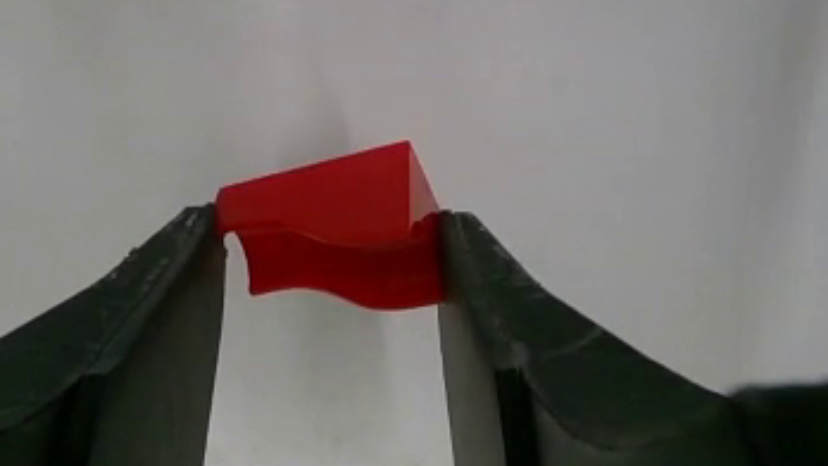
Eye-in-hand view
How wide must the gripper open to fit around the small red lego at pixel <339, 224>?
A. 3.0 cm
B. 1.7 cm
A. 3.0 cm
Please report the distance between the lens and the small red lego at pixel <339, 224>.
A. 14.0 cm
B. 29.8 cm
A. 14.0 cm
